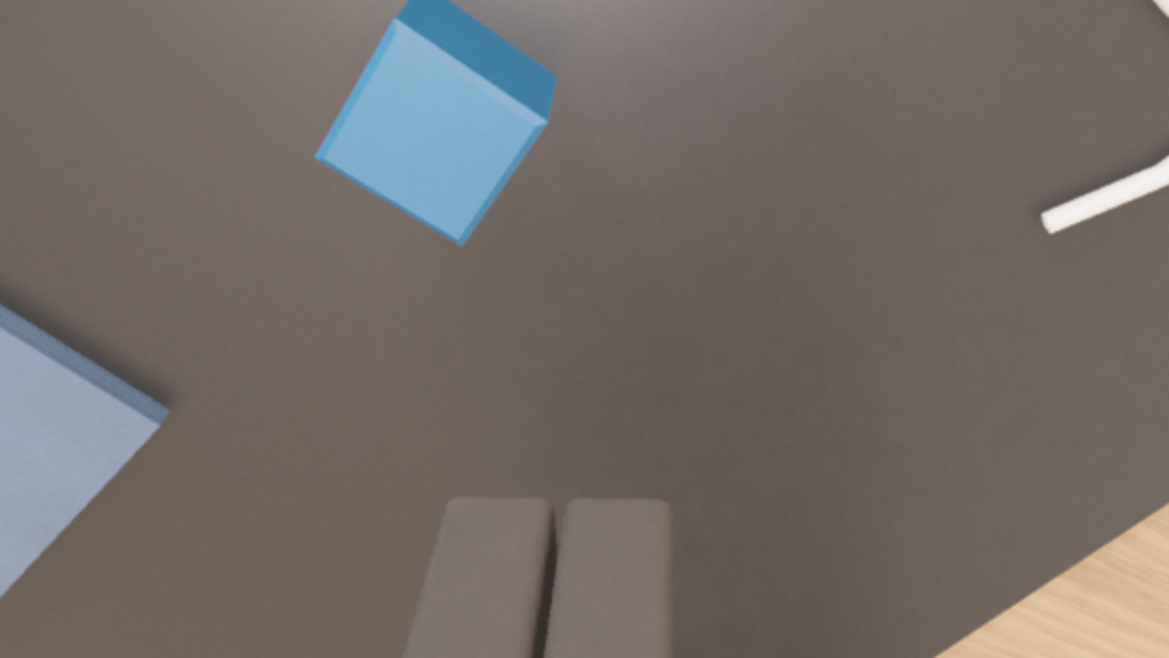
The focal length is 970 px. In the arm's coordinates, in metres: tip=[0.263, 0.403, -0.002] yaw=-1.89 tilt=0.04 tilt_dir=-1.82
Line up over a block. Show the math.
Block: at (441, 117)
Spot straight below the gripper: (589, 196)
Error right in the picture: about -0.019 m
Error up in the picture: about 0.022 m
Picture right, in the arm's axes = (cos(yaw), sin(yaw)) = (cos(-1.89), sin(-1.89)) = (-0.314, -0.949)
Picture up, in the arm's axes = (-sin(yaw), cos(yaw)) = (0.949, -0.314)
Move = error right * picture right + error up * picture up = -0.019 * (-0.314, -0.949) + 0.022 * (0.949, -0.314) = (0.027, 0.011) m
Target = tip + move = (0.263, 0.403) + (0.027, 0.011) = (0.290, 0.414) m
Distance to move = sqrt(0.027^2 + 0.011^2) = 0.029 m
Lined up to begin with (within 0.02 m)? 0.029 >= 0.02, so no
